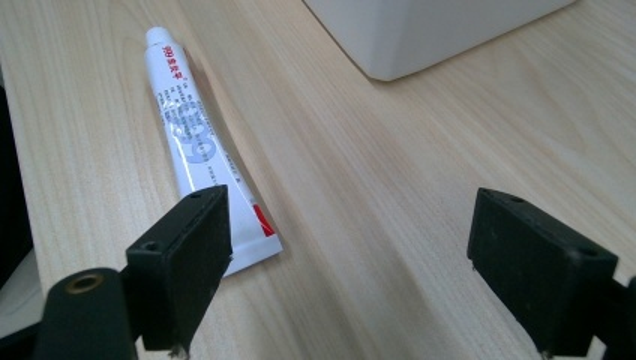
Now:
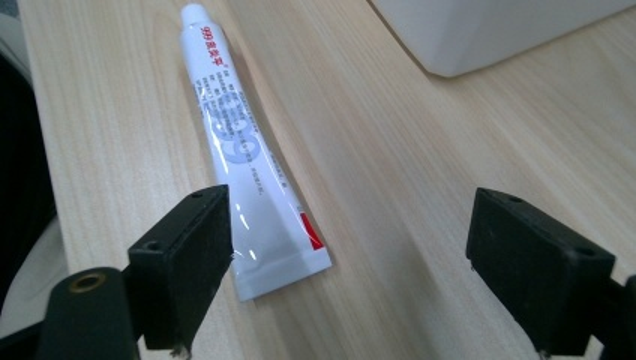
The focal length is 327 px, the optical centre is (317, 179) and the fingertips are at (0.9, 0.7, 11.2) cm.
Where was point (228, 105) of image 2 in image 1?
[186, 113]
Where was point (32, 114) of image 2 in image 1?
[9, 138]
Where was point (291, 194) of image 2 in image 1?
[245, 188]
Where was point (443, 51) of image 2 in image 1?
[378, 55]
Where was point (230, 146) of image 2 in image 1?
[188, 148]
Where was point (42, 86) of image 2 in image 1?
[17, 106]
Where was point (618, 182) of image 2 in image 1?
[539, 164]
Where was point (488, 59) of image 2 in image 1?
[421, 62]
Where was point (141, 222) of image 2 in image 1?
[109, 224]
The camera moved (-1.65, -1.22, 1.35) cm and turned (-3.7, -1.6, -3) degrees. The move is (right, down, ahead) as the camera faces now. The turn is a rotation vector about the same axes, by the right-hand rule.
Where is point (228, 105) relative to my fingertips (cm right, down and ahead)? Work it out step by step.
In image 1: (186, 113)
Lens distortion: small
Corrected for the turn = (186, 113) rotated by (3.7, 1.6, 3) degrees = (199, 85)
Disparity in x = 199 - 228 = -29 px
Pixels from centre = 199 - 317 = -118 px
Depth = (focal length · move right - pixels from centre · move ahead) / disparity = (327 · (-1.65) - (-118) · 1.35) / (-29) = (-539.55 - (-159.3)) / (-29) = -380.25 / (-29) = 13.1 cm
Right of the camera = (x - centre x) · depth / focal length = (228 - 317) · 13.1 / 327 = -3.6 cm
Down from the camera = (y - centre y) · depth / focal length = (105 - 179) · 13.1 / 327 = -3.0 cm
Offset = (right, down, depth) - fingertips = (-3.6, -3.0, 13.1) - (0.9, 0.7, 11.2) = (-4.5, -3.7, 1.9) cm
Between the fingers? no
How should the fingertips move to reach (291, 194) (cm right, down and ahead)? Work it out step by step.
In image 1: (245, 188)
Lens distortion: small
Corrected for the turn = (245, 188) rotated by (3.7, 1.6, 3) degrees = (255, 163)
Disparity in x = 255 - 291 = -36 px
Pixels from centre = 255 - 317 = -62 px
Depth = (focal length · move right - pixels from centre · move ahead) / disparity = (327 · (-1.65) - (-62) · 1.35) / (-36) = (-539.55 - (-83.7)) / (-36) = -455.85 / (-36) = 12.7 cm
Right of the camera = (x - centre x) · depth / focal length = (291 - 317) · 12.7 / 327 = -1.0 cm
Down from the camera = (y - centre y) · depth / focal length = (194 - 179) · 12.7 / 327 = 0.6 cm
Offset = (right, down, depth) - fingertips = (-1.0, 0.6, 12.7) - (0.9, 0.7, 11.2) = (-1.9, -0.1, 1.5) cm
Between the fingers? maybe
